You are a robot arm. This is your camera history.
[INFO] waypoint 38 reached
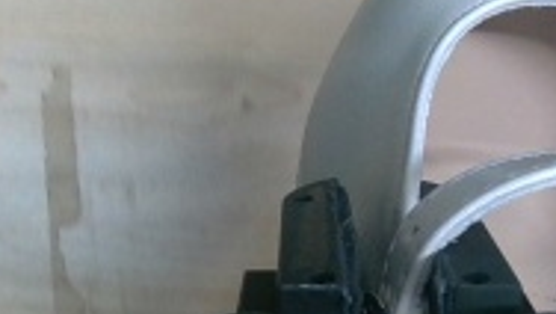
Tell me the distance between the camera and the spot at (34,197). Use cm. 20.1
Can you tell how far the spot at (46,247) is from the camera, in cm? 19.7
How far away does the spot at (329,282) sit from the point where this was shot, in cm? 7.8
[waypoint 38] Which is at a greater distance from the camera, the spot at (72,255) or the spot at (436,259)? spot at (72,255)
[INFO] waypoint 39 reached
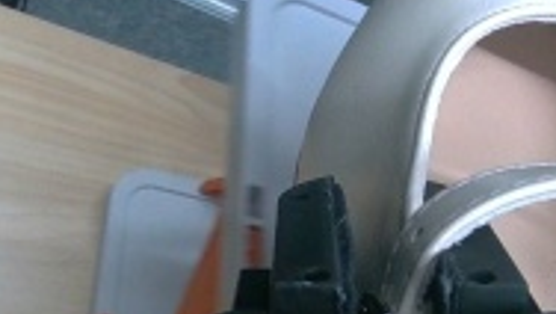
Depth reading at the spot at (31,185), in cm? 32.9
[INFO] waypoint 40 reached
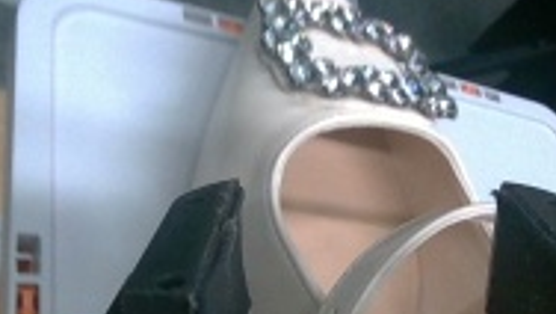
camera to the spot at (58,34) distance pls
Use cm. 18.4
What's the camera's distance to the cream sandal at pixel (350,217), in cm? 18.4
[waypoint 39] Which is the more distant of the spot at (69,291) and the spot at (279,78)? spot at (69,291)
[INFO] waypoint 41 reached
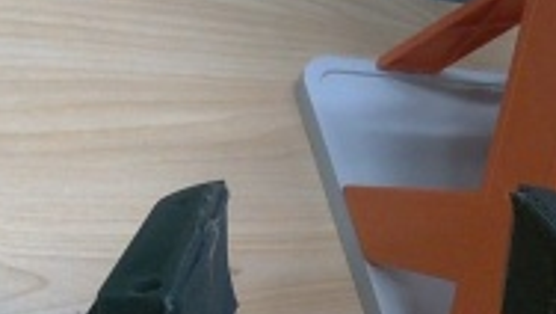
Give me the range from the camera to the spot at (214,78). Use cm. 32.0
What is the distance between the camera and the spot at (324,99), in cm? 32.2
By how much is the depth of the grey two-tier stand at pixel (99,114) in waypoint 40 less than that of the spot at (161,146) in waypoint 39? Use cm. 19.9
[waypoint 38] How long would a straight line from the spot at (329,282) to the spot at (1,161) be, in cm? 15.6
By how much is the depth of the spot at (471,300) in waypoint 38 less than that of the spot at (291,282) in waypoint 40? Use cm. 4.6
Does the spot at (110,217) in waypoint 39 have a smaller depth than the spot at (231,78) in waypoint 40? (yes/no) No.
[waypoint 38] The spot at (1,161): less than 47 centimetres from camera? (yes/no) Yes.
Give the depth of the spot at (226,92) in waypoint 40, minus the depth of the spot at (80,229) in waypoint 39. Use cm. -15.5
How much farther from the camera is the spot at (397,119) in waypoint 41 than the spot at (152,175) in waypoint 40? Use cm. 15.5
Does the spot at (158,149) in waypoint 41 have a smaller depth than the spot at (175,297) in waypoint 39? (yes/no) Yes.
